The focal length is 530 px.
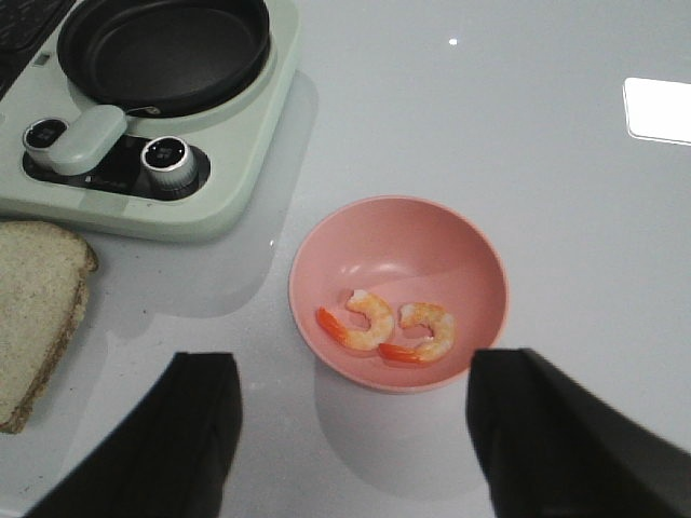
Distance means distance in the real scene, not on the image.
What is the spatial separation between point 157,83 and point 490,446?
1.319 feet

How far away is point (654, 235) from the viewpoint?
1.358 ft

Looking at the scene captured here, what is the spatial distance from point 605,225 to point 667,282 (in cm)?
6.0

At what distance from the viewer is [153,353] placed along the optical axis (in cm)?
36.8

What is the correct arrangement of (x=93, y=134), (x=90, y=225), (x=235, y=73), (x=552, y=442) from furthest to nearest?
(x=235, y=73)
(x=90, y=225)
(x=93, y=134)
(x=552, y=442)

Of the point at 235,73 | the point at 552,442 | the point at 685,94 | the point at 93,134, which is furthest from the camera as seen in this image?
the point at 685,94

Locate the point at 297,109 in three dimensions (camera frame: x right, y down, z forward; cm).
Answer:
(-4.1, -12.6, 48.8)

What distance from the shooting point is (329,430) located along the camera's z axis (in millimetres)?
340

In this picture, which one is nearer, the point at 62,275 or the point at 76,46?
the point at 62,275

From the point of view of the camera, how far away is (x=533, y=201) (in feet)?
1.421

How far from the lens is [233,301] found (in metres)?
0.388

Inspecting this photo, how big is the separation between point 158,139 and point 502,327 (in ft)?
0.836

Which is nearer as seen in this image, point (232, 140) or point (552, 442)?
point (552, 442)

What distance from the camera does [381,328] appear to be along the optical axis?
362mm

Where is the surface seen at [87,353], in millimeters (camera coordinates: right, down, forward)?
(-175, 74, 370)

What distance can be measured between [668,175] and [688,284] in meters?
0.104

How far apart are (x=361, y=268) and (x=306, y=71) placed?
9.21 inches

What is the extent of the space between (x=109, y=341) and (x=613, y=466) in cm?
36.4

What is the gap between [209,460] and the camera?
8.6 cm

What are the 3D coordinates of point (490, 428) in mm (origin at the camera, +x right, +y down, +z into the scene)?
(27, 33, 96)

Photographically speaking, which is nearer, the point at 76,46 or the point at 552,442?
the point at 552,442

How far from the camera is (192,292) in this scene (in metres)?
0.392

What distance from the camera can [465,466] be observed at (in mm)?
327
